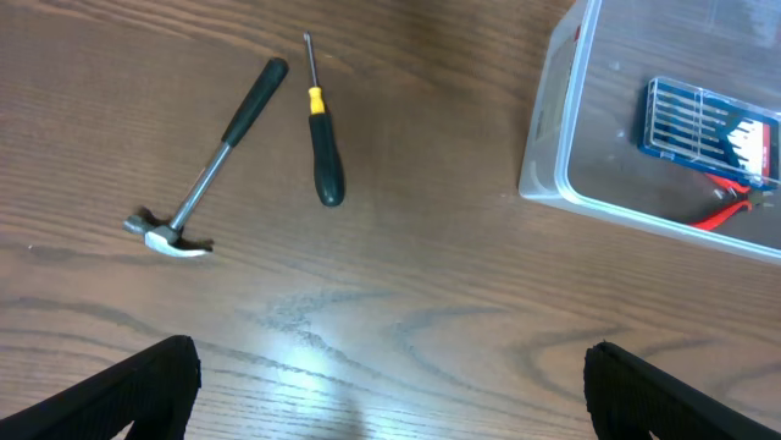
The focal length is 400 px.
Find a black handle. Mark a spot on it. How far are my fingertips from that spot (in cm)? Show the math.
Where the fingertips would meet: at (389, 361), depth ≈ 9.5 cm
Black handle: at (275, 71), depth ≈ 32.9 cm
Forward = object depth − fingertip depth = 32.9 − 9.5 = 23.4 cm
Right of the fingertips ≈ -9.8 cm
Down from the fingertips ≈ -15.8 cm
Distance = √(forward² + right² + down²) = √(23.4² + (-9.8)² + (-15.8)²) = 29.9 cm
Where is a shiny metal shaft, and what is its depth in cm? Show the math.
Pixel: (199, 188)
Edges: (172, 229), (227, 144)
Span in the image = √((227 − 172)² + (229 − 144)²) = 101 px
Physical span ≈ 8.2 cm
Depth = focal length × physical span ÷ span in the image = 400 × 8.2 ÷ 101 = 32.5 cm
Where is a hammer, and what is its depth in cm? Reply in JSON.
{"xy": [161, 232], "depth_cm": 31.3}
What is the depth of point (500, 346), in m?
0.347
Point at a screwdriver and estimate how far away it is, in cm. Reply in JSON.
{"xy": [330, 172], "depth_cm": 32.5}
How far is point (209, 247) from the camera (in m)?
0.326
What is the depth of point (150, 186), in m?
0.323
